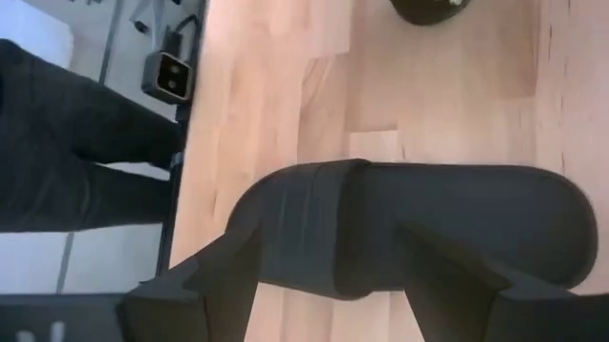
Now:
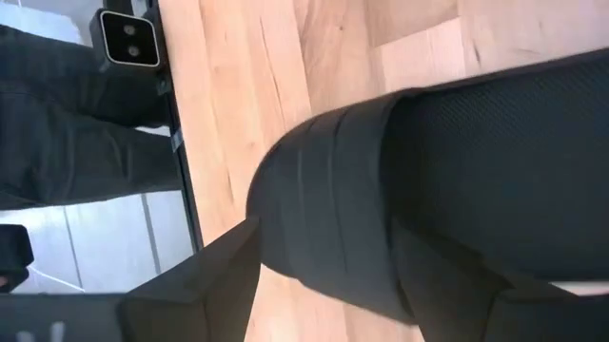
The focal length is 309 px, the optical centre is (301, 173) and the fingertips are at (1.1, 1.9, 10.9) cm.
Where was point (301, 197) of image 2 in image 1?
[280, 212]
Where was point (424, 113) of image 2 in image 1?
[369, 176]
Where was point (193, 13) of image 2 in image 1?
[225, 76]
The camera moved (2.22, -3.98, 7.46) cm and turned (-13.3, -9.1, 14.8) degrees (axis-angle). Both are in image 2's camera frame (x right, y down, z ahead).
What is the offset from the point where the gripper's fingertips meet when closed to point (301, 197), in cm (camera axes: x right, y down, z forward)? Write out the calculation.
Match in image 1: (280, 212)
Lens distortion: small
Corrected for the turn = (280, 212) rotated by (13.3, 9.1, -14.8) degrees = (330, 138)
Parallax in y = 138 − 197 = -59 px
Pixels from centre = 138 − 173 = -35 px
Depth = (focal length × move down − pixels from centre × move ahead) / parallax = (309 × (-3.98) − (-35) × 7.46) / (-59) = (-1229.82 − (-261.1)) / (-59) = -968.72 / (-59) = 16.4 cm
Right of the camera = (x − centre x) × depth / focal length = (301 − 301) × 16.4 / 309 = 0.0 cm
Down from the camera = (y − centre y) × depth / focal length = (197 − 173) × 16.4 / 309 = 1.3 cm
From the fingertips = (right, down, depth) − fingertips = (0.0, 1.3, 16.4) − (1.1, 1.9, 10.9) = (-1.1, -0.6, 5.5) cm
Between the fingers? no
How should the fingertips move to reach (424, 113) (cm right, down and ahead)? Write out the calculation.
Match in image 1: (369, 176)
Lens distortion: small
Corrected for the turn = (369, 176) rotated by (13.3, 9.1, -14.8) degrees = (414, 76)
Parallax in y = 76 − 113 = -37 px
Pixels from centre = 76 − 173 = -97 px
Depth = (focal length × move down − pixels from centre × move ahead) / parallax = (309 × (-3.98) − (-97) × 7.46) / (-37) = (-1229.82 − (-723.62)) / (-37) = -506.2 / (-37) = 13.7 cm
Right of the camera = (x − centre x) × depth / focal length = (424 − 301) × 13.7 / 309 = 5.5 cm
Down from the camera = (y − centre y) × depth / focal length = (113 − 173) × 13.7 / 309 = -2.7 cm
From the fingertips = (right, down, depth) − fingertips = (5.5, -2.7, 13.7) − (1.1, 1.9, 10.9) = (4.4, -4.6, 2.8) cm
Between the fingers? no
